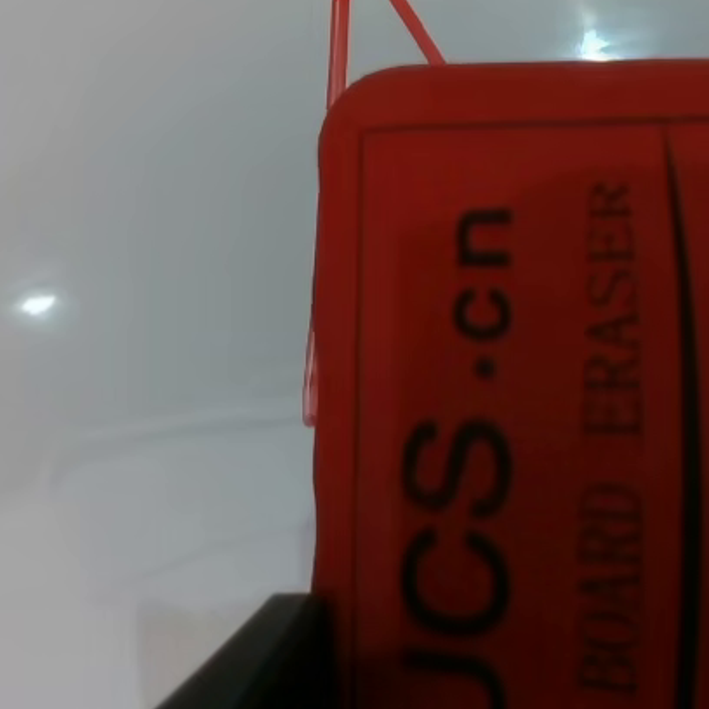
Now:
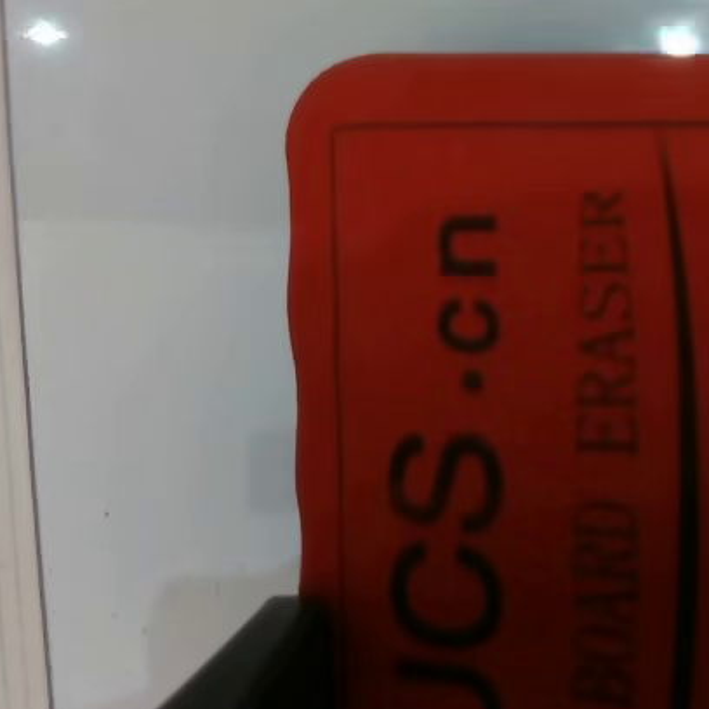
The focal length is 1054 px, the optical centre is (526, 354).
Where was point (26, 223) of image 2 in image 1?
out of view
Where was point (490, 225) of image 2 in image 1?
moved
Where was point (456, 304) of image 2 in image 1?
moved
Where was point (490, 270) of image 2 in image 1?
moved
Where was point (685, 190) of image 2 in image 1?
moved
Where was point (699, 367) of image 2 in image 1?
moved
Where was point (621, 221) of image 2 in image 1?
moved
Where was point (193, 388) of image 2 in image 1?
out of view
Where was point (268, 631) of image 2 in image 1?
on the gripper
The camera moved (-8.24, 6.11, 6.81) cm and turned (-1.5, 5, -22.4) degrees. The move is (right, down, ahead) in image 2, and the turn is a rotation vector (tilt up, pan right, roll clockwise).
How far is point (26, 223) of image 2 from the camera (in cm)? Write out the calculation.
Same point in image 1: out of view, so can't triangulate
Estimated depth ≈ 13.5 cm
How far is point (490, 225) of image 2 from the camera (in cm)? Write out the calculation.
Same point in image 1: it moved, so can't triangulate
Estimated depth ≈ 10.1 cm
